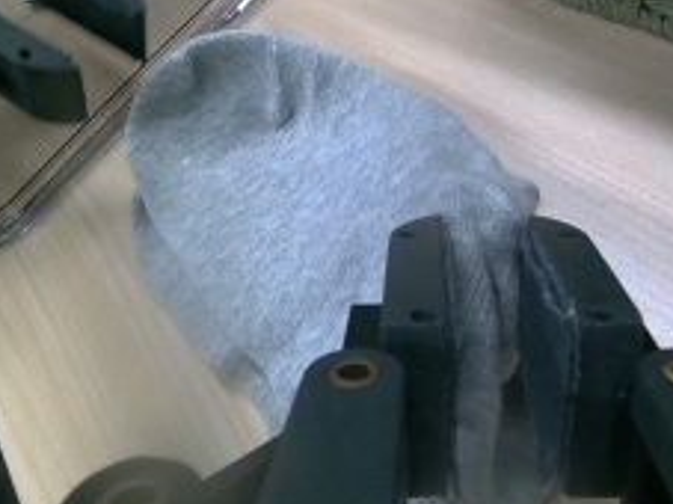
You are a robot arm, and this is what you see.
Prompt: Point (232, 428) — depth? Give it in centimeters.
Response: ~16.3 cm

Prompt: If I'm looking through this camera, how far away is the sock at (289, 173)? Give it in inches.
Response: ~6.2 in

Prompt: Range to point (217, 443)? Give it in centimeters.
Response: ~16.3 cm

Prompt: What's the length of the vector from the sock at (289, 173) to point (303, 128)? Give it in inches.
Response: ~0.5 in

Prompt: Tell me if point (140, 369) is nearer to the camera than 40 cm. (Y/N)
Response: Y

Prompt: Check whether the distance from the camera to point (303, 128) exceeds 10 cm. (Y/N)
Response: Y

